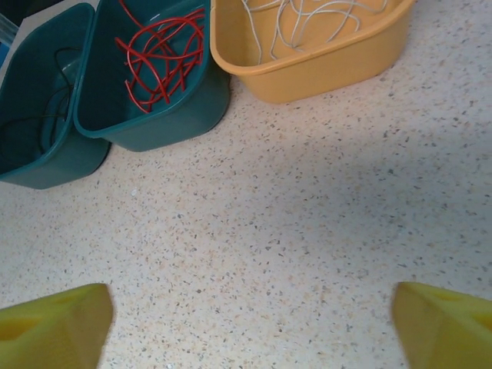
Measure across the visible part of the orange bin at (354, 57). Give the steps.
Physical span: about 15.1 cm
Edge pixels: (211, 51), (401, 51)
Span in pixels = 401 - 211 = 190 px
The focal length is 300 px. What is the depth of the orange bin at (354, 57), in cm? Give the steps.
Depth = focal length * physical span / span in pixels = 300 * 15.1 / 190 = 23.8 cm
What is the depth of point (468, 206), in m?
0.20
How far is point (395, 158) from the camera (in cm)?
22.5
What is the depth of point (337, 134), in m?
0.25
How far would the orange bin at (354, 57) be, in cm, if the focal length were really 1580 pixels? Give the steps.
Depth = focal length * physical span / span in pixels = 1580 * 15.1 / 190 = 125.6 cm
